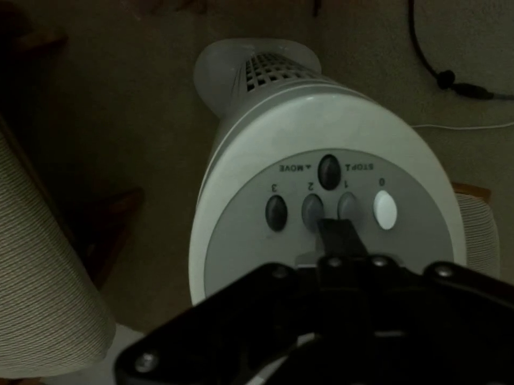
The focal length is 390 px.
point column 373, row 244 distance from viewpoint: 19.6 cm
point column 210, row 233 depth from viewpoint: 19.9 cm
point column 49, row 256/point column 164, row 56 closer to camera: Point column 49, row 256
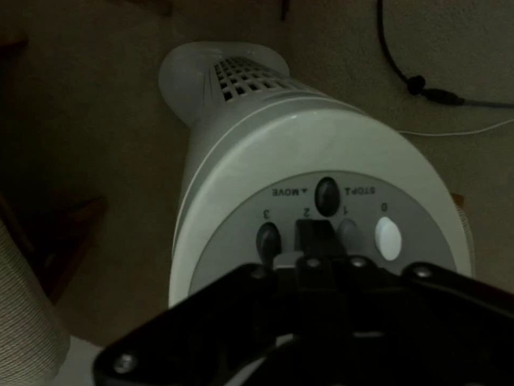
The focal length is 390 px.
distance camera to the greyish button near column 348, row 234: 17.0 cm
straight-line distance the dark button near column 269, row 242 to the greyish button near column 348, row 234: 3.5 cm
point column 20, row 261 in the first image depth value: 49.5 cm
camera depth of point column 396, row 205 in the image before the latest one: 19.1 cm
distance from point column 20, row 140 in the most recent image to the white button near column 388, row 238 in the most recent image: 91.2 cm
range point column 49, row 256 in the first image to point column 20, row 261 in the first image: 3.4 cm
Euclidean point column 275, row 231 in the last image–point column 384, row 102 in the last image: 81.1 cm
